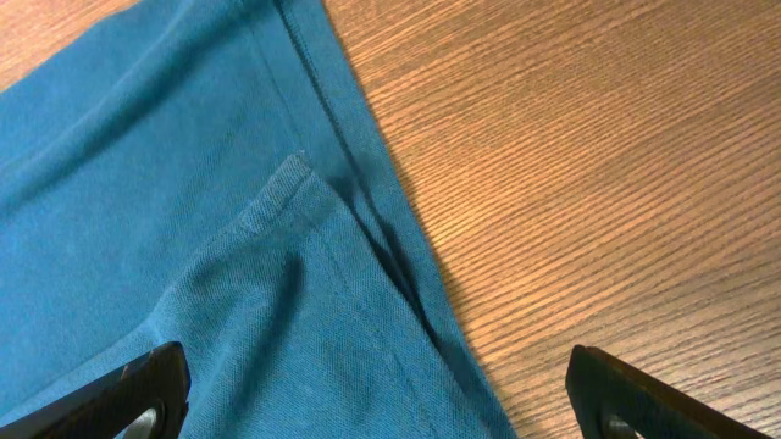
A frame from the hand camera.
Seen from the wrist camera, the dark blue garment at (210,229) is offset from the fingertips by 8.9 centimeters left.
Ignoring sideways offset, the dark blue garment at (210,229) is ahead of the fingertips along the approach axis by 10.6 centimeters.
